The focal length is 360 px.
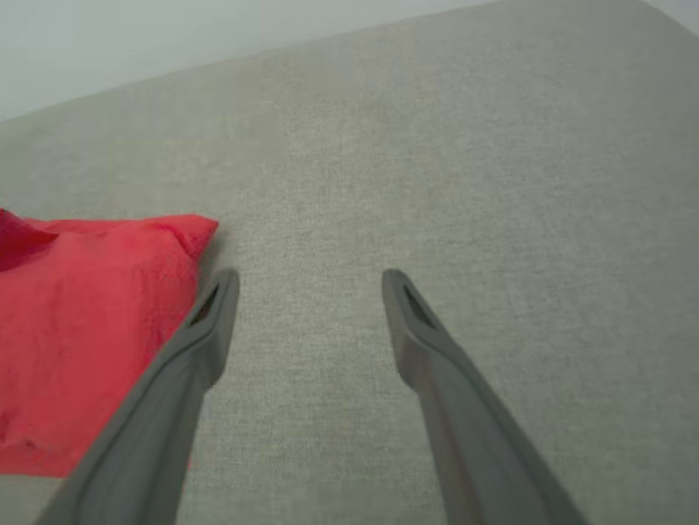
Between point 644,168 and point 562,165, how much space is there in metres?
0.046

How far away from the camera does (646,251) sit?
0.201m

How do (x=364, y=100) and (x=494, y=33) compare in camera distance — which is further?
(x=494, y=33)

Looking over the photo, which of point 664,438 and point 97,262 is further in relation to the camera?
point 97,262

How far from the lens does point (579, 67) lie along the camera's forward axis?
0.295 m

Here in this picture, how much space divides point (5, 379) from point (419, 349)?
0.725ft

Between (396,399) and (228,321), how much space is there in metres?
0.115

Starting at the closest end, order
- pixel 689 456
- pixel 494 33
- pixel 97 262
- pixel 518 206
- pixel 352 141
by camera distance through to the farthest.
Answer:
pixel 689 456 → pixel 97 262 → pixel 518 206 → pixel 352 141 → pixel 494 33

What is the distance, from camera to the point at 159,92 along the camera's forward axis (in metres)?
0.380

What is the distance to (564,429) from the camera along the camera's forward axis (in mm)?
166

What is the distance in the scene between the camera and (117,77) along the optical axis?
1.884 ft

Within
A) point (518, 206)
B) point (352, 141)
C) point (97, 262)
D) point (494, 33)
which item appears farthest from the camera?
point (494, 33)

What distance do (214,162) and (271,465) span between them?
0.222 m

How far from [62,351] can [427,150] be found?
256mm

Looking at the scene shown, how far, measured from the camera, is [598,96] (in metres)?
0.271

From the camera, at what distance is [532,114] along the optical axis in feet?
0.870

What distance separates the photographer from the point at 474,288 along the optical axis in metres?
0.199

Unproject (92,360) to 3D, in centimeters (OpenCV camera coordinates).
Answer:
(-13.5, 5.2, 17.0)

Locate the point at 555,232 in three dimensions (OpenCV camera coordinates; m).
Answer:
(0.114, -0.017, 0.211)

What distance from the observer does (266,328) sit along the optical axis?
197mm

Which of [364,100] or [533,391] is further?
[364,100]

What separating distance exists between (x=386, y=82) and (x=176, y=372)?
0.310 m

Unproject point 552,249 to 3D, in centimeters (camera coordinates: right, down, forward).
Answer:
(11.0, -0.7, 20.6)
